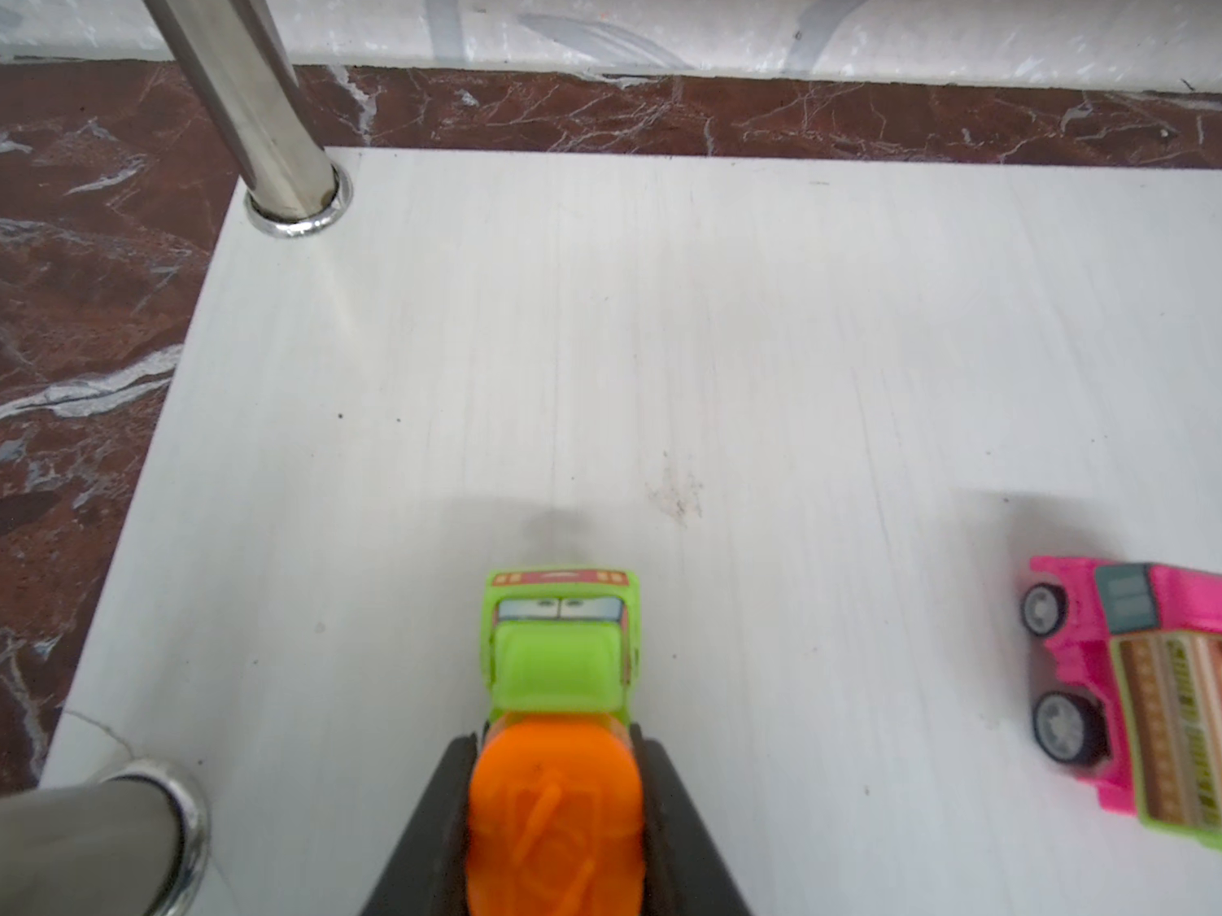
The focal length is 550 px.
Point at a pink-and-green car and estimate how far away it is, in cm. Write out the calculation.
Location: (1197, 720)
Endpoints: (1169, 829), (1216, 574)
Span in the image = sqrt((1216 - 1169)^2 + (829 - 574)^2) = 259 px
Real span: about 4.2 cm
Depth = focal length * real span / span in the image = 550 * 4.2 / 259 = 8.9 cm
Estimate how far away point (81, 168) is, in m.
0.261
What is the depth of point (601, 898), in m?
0.074
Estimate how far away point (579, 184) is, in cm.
17.1
